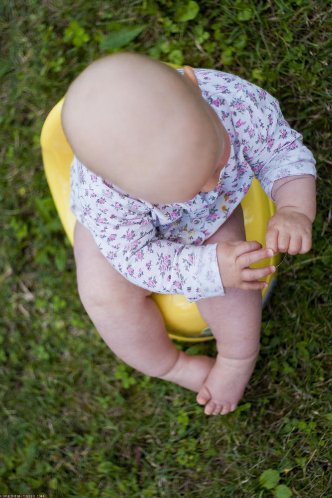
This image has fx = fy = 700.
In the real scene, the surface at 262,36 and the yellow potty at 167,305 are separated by 14.6 in, point to point.
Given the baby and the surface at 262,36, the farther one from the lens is the surface at 262,36.
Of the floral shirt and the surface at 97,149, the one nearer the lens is the surface at 97,149.
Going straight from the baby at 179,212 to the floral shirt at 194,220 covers 1.2 in.
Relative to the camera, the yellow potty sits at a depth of 32.6 in.
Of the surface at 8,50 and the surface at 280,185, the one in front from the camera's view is the surface at 280,185.
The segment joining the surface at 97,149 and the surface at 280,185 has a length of 9.3 in.
